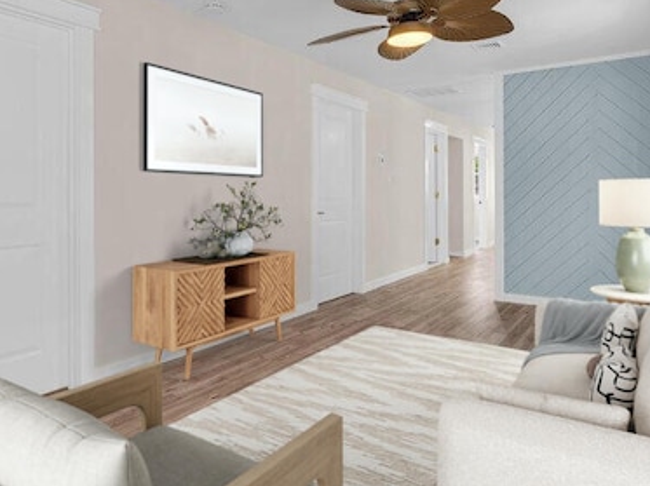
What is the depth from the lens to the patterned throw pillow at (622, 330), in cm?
189.0
